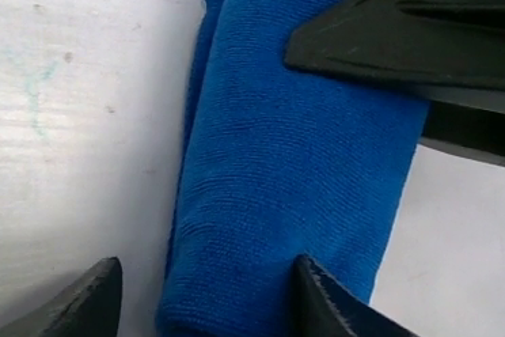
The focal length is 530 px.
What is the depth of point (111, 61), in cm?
17.0
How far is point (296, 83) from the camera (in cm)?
15.6
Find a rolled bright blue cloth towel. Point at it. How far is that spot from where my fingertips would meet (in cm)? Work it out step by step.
Where the fingertips would meet: pixel (207, 268), depth ≈ 14.8 cm
Rolled bright blue cloth towel: pixel (283, 150), depth ≈ 15.0 cm
Forward = object depth - fingertip depth = 15.0 - 14.8 = 0.2 cm
Right of the fingertips ≈ 2.1 cm
Down from the fingertips ≈ -3.3 cm
Total distance = √(forward² + right² + down²) = √(0.2² + 2.1² + (-3.3)²) = 3.9 cm
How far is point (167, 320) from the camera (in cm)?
14.0
